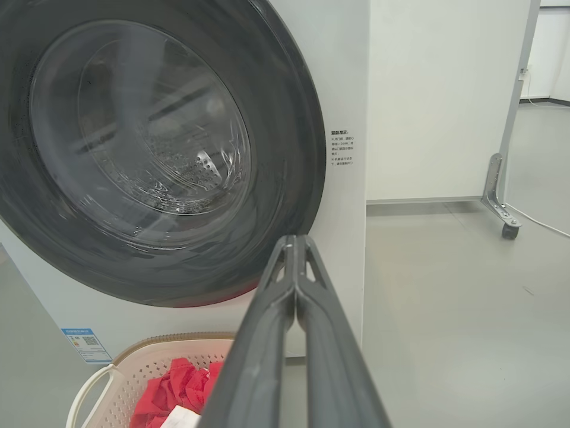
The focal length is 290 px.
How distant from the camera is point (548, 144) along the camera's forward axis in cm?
171.3

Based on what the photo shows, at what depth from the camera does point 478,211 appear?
109.6cm

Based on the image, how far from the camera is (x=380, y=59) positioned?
2.864 feet

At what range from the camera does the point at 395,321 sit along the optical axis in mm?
674

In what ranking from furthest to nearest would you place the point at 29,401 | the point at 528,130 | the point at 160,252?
the point at 528,130, the point at 29,401, the point at 160,252

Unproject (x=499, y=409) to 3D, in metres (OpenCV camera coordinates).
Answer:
(0.381, 0.346, 0.462)

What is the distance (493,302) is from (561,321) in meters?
0.143

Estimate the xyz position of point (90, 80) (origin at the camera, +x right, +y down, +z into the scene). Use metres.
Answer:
(-0.250, -0.171, 0.404)

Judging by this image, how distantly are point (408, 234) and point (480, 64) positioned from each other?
55.6 centimetres

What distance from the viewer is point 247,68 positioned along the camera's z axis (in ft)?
1.130

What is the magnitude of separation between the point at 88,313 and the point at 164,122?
1.260 feet

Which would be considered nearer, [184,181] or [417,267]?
[184,181]

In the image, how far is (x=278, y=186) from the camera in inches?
15.90

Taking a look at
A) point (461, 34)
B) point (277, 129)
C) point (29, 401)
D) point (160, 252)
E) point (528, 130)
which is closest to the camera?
point (277, 129)

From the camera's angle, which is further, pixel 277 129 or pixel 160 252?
pixel 160 252

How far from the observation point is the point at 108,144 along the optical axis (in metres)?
0.451

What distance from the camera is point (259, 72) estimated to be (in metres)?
0.344

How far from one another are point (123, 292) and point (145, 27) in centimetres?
37.0

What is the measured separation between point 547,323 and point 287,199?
2.240 feet

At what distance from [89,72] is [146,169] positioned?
0.137 m

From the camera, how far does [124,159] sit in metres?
0.460

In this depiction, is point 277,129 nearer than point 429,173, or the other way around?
point 277,129

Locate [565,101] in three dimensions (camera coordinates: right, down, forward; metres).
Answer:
(2.792, -1.135, 2.749)
